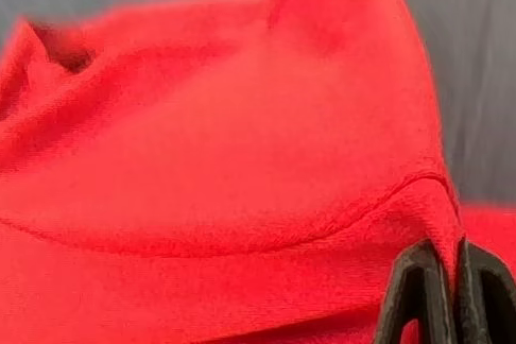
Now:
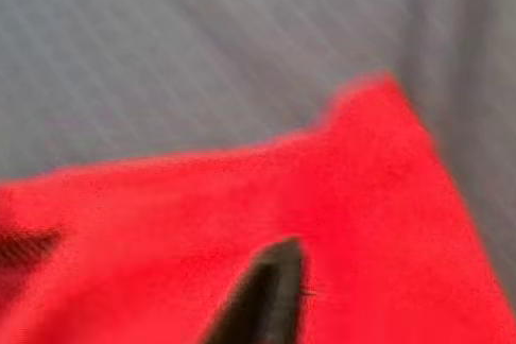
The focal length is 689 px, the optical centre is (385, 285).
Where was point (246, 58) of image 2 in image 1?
out of view
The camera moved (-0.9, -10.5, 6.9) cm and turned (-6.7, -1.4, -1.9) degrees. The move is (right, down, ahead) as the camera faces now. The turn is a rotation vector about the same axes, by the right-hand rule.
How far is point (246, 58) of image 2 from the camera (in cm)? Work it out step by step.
Match in image 1: out of view, so can't triangulate
Depth by eye ≈ 18.7 cm
